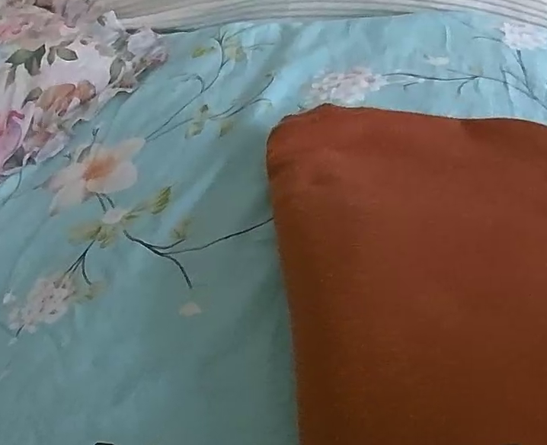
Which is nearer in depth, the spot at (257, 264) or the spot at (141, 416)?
the spot at (141, 416)
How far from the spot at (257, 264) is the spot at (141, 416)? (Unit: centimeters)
11.7 cm
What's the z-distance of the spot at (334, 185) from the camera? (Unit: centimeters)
28.8 cm
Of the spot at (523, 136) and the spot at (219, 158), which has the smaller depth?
the spot at (523, 136)
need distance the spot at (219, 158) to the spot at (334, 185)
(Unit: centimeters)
13.1 cm
